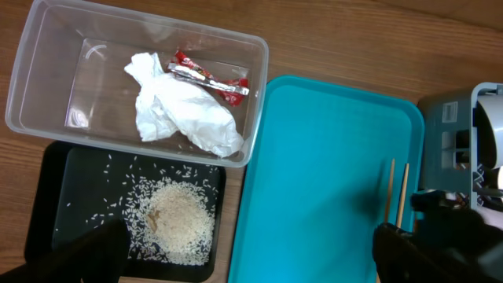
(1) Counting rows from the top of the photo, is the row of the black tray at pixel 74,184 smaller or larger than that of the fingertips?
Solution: smaller
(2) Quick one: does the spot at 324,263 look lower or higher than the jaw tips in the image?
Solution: lower
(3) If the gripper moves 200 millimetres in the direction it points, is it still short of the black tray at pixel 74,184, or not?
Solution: yes
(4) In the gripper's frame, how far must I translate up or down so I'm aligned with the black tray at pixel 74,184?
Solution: down: 167 millimetres
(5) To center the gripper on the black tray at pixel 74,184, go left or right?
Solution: left
